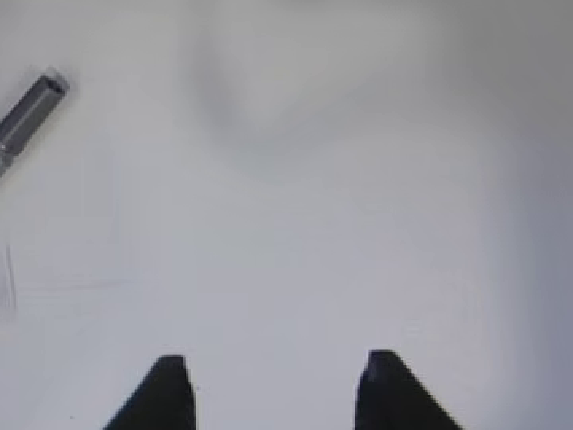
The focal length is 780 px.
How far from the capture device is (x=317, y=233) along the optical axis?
0.310 meters

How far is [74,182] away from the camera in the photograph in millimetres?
322

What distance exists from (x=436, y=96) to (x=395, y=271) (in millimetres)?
69

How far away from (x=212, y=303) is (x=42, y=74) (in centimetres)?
11.6

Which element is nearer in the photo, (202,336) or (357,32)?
(357,32)

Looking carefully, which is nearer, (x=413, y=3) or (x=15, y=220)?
(x=413, y=3)

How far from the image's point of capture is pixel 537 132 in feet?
0.954

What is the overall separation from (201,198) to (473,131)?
10.9cm

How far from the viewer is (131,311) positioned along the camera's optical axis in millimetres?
327

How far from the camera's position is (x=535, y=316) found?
0.989 ft

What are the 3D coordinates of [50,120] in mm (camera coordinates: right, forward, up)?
(-97, 319, 39)

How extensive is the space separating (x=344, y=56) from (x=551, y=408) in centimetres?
15.8

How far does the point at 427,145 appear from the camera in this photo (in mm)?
298

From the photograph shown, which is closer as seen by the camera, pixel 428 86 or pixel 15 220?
pixel 428 86

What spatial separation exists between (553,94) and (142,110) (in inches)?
6.19

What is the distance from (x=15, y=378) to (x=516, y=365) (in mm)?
211

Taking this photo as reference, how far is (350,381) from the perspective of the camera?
0.317 metres

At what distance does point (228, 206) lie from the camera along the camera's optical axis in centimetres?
31.4

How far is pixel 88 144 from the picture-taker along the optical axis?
12.54 inches

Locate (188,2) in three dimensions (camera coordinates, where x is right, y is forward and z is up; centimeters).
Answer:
(-3.8, 30.2, 8.2)

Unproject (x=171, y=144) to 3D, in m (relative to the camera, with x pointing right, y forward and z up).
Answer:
(-0.046, 0.313, 0.028)
